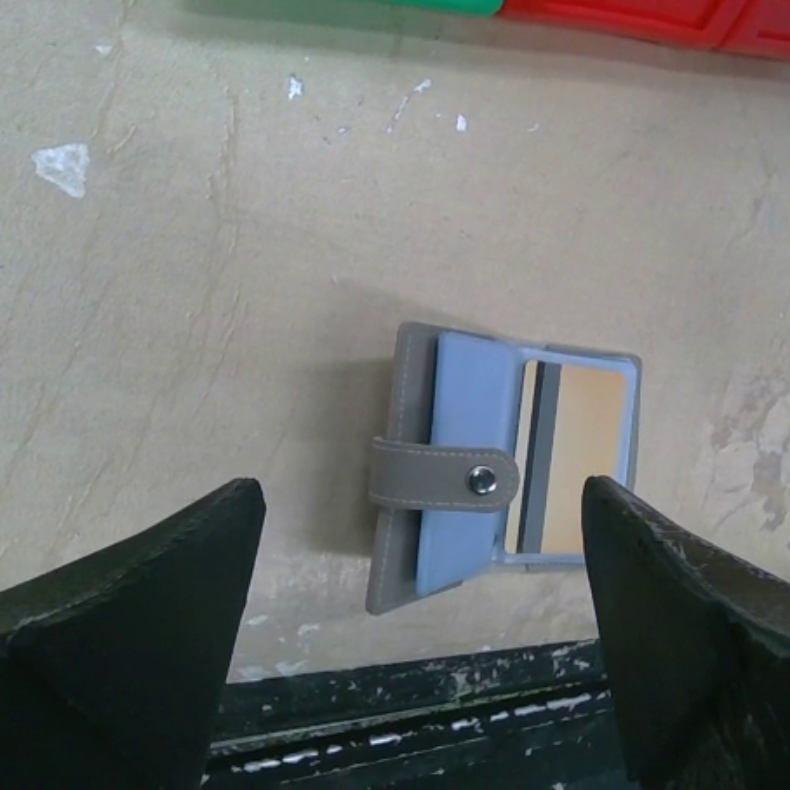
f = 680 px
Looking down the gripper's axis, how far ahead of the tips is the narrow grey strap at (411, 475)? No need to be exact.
The narrow grey strap at (411, 475) is 0.04 m ahead.
